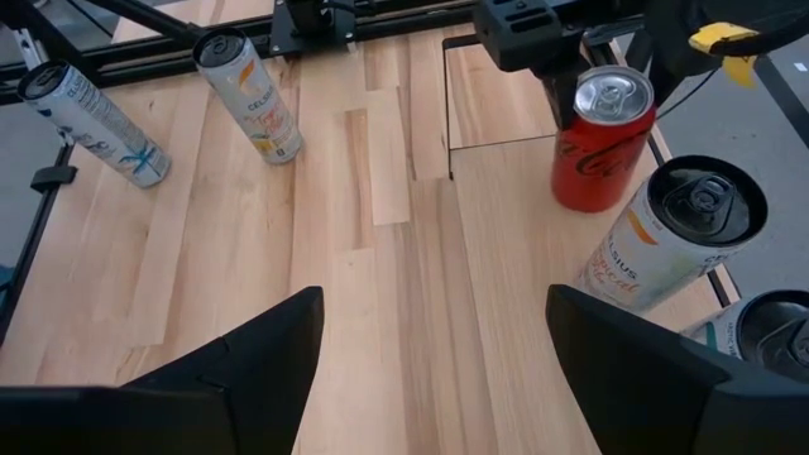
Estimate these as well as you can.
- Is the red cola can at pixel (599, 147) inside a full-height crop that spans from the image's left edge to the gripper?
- no
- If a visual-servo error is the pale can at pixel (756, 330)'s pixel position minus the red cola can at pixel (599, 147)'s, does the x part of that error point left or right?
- right
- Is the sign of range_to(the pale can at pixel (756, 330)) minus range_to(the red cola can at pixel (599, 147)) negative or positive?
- negative
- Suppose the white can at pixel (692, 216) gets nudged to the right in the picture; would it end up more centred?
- no
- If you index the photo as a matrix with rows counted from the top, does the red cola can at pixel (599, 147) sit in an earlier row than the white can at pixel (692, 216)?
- yes
